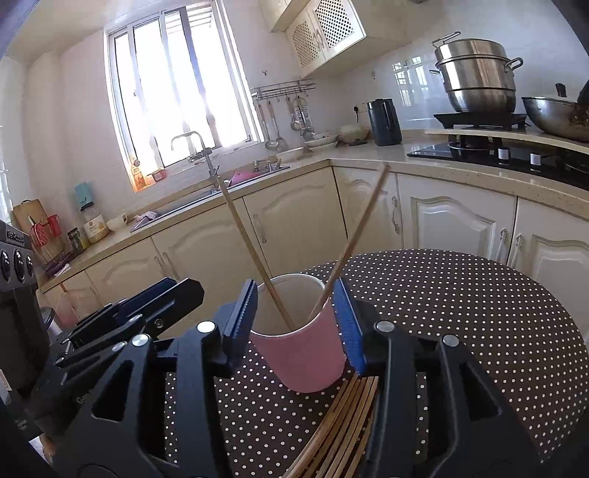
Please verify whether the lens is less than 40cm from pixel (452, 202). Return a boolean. False
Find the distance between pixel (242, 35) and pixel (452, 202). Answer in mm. 1641mm.
